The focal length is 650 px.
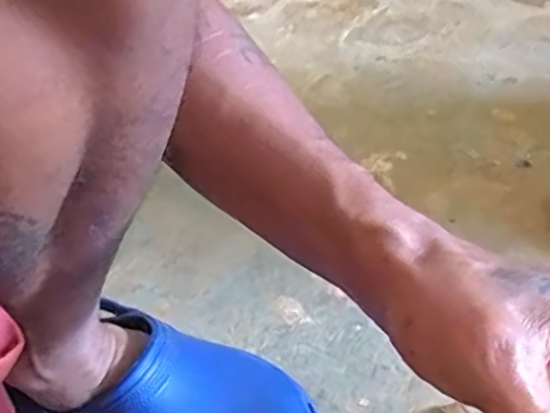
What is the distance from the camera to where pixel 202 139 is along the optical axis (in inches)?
13.39

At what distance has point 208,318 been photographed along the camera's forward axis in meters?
0.583

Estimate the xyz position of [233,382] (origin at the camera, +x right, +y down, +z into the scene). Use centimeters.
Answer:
(-2.8, 12.5, 46.1)

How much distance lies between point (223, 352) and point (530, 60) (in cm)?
55.3

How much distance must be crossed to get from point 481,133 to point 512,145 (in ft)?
0.139

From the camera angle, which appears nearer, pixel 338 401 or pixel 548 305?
pixel 548 305

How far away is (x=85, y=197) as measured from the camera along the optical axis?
27.8cm

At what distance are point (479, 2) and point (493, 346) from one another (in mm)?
839

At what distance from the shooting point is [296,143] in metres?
0.292

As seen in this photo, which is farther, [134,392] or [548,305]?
[134,392]

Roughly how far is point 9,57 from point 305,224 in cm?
13.1

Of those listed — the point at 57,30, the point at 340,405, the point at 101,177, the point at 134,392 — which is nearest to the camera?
the point at 57,30

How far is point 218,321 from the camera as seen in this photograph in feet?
1.896

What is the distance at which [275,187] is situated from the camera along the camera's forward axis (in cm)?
29.2

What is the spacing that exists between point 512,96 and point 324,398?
44.3cm

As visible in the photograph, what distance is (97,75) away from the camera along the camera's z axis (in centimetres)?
21.7

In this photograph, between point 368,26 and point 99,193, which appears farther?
point 368,26

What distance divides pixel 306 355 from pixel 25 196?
0.341 m

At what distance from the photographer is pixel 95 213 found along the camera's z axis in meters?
0.299

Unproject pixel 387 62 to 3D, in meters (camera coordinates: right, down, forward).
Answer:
(0.149, -0.187, 0.846)

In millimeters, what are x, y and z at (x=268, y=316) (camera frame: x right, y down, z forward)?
(-5, 96, 568)

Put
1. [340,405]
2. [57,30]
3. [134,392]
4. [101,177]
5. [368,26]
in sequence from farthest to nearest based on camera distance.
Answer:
1. [368,26]
2. [340,405]
3. [134,392]
4. [101,177]
5. [57,30]

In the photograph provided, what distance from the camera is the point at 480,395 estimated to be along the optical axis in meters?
0.188
